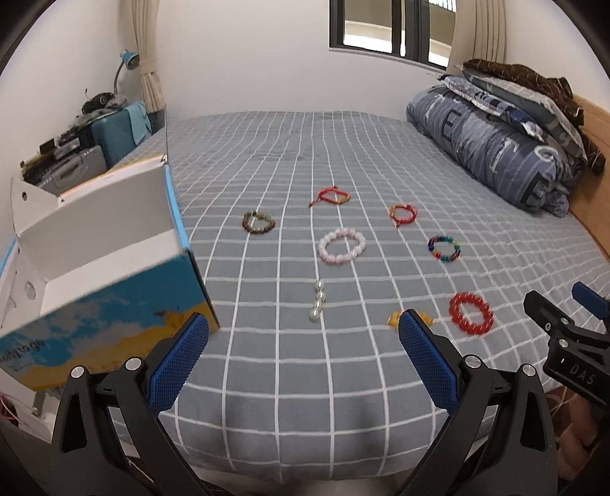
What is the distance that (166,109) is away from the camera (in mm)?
1035

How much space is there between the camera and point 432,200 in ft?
1.618

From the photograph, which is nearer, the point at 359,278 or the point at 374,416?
the point at 374,416

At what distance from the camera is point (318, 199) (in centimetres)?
46.4

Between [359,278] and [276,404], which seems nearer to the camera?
[276,404]

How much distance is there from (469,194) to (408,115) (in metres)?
0.810

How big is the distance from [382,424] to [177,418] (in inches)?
7.43

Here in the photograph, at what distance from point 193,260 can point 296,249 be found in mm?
182

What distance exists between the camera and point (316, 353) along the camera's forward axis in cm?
21.8

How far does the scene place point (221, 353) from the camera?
0.700ft

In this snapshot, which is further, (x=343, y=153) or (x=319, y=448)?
(x=343, y=153)

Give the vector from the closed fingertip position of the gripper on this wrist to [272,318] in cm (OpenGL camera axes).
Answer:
(-3.4, -4.0, -12.2)

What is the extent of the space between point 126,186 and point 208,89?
1.099 metres

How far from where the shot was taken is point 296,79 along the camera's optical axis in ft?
3.253

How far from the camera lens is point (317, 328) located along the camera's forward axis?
9.54 inches

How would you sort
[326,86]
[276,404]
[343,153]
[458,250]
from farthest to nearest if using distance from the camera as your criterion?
[326,86], [343,153], [458,250], [276,404]

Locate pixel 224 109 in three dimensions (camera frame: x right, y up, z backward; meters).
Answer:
(-0.439, 0.787, -1.084)

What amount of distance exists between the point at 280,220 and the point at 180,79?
4.084ft

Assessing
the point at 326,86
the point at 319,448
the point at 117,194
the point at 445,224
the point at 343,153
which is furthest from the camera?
the point at 326,86

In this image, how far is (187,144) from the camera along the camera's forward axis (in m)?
0.845

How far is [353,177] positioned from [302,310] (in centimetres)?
42.7

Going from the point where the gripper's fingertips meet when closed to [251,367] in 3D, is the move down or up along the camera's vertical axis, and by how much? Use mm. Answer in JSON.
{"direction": "down", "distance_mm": 78}

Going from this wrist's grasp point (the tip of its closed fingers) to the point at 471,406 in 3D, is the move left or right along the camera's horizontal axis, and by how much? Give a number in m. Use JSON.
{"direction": "right", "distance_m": 0.048}

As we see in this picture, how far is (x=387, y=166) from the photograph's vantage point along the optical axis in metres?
0.685

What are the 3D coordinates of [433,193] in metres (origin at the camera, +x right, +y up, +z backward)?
(0.335, 0.148, -0.527)

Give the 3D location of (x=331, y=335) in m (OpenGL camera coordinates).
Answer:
(0.029, -0.089, -0.235)

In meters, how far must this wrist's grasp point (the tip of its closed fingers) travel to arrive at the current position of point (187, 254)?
0.100
